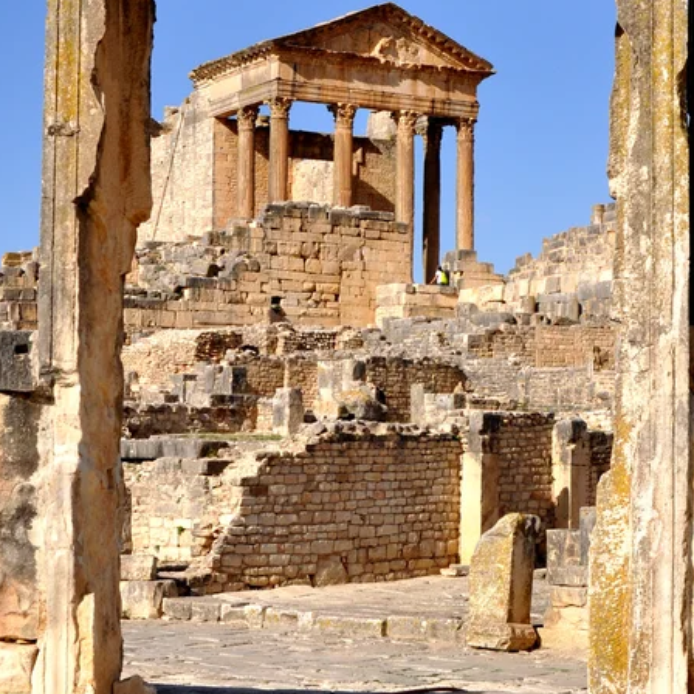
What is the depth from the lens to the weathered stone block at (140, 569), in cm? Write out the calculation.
Opposite edges: (120, 567), (157, 567)
Physical size across the view ≈ 31.8 cm
Size in the image = 157 - 120 = 37 px
Focal length ≈ 1740 px
Depth = focal length · physical size / size in the image = 1740 · 31.8 / 37 = 1495.5 cm
